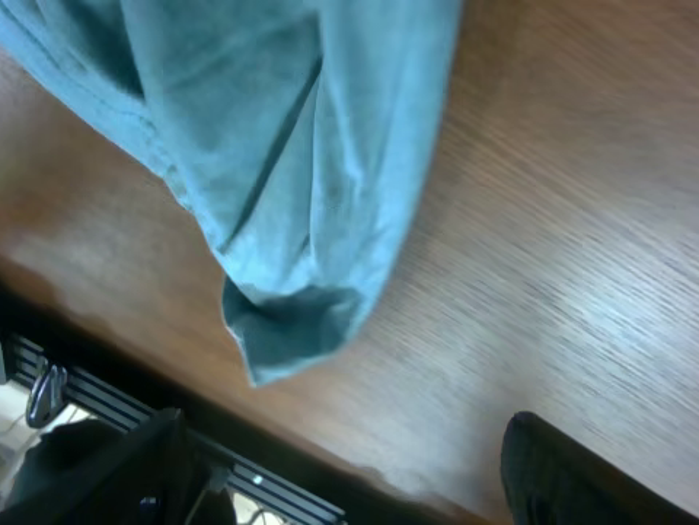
pixel <685, 126> vs pixel <573, 484> nearer - Pixel <573, 484>
pixel <254, 139> vs pixel <85, 247> nearer - Pixel <254, 139>
pixel <573, 267> vs pixel <210, 349> nearer - Pixel <573, 267>
pixel <83, 44> depth estimate - 16.1 cm
real distance pixel <685, 126> to pixel <85, 247> - 27.4 cm
